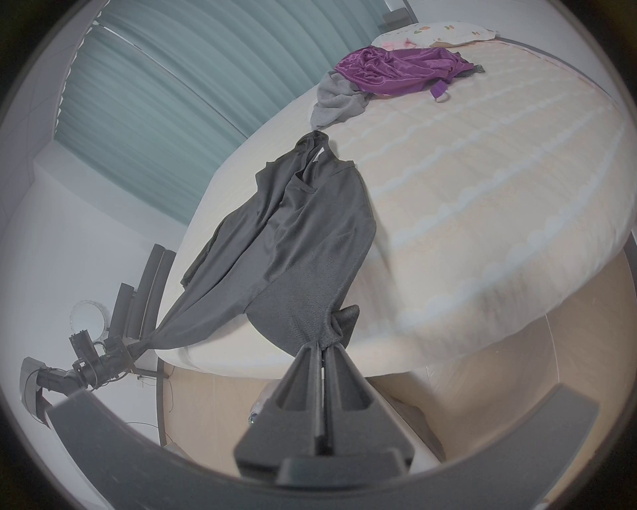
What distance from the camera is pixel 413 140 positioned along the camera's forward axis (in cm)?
20.7

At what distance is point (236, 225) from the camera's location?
0.387 metres

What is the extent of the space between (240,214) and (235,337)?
0.930ft

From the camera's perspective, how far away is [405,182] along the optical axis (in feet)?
0.620

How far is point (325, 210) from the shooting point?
8.87 inches

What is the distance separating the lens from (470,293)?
11.3cm

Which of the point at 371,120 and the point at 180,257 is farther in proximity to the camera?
the point at 180,257

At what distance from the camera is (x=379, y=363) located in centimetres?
14.9

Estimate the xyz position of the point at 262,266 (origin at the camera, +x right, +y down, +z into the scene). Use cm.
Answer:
(-8.5, 1.7, 25.6)

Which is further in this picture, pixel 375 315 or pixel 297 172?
pixel 297 172

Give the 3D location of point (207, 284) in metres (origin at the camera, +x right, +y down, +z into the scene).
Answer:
(-0.250, 0.066, 0.346)

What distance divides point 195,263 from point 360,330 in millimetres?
507

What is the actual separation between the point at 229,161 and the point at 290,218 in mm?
1223

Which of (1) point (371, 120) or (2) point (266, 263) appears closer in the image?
(2) point (266, 263)

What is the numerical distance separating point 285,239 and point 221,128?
5.795ft

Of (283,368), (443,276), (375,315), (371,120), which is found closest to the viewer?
(443,276)

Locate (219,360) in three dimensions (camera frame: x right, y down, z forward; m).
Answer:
(-0.180, 0.190, 0.257)

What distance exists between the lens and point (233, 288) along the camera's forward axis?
0.904ft

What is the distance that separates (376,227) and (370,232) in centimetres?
2.6

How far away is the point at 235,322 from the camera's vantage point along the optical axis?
0.858 feet

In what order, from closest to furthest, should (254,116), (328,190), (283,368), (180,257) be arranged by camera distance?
(283,368)
(328,190)
(180,257)
(254,116)

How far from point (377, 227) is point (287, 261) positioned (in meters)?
0.117

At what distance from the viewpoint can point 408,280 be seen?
5.84 inches
